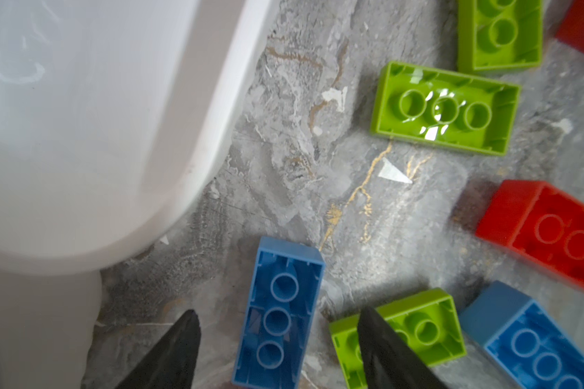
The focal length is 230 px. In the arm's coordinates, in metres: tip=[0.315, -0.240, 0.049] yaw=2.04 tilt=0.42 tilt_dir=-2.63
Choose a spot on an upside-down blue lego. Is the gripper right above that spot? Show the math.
Upside-down blue lego: at (279, 315)
Where the gripper would land: (279, 301)
Gap right in the picture ≈ -0.001 m
Gap up in the picture ≈ -0.010 m
Picture right, in the arm's axes = (cos(yaw), sin(yaw)) = (cos(2.04), sin(2.04)) = (-0.452, 0.892)
Picture up, in the arm's axes = (-sin(yaw), cos(yaw)) = (-0.892, -0.452)
Move = gap right × picture right + gap up × picture up = -0.001 × (-0.452, 0.892) + (-0.010) × (-0.892, -0.452) = (0.009, 0.004) m
New position = tip + move = (0.315, -0.240) + (0.009, 0.004) = (0.324, -0.236) m
Length of the move = √(0.009² + 0.004²) = 0.010 m
Lined up (within 0.02 m)? 0.010 < 0.02, so yes
